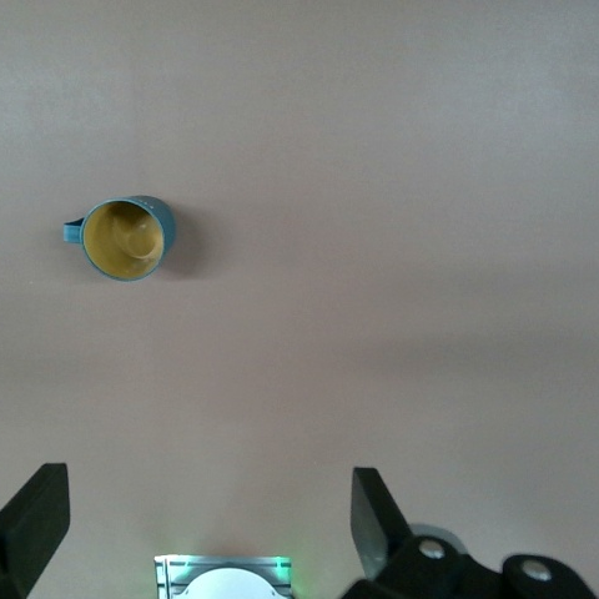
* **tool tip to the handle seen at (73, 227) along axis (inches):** 13.2
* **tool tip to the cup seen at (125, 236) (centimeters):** 44.0
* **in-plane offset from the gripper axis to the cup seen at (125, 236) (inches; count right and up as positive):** (-5.0, 3.5)
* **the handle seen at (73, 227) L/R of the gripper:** left
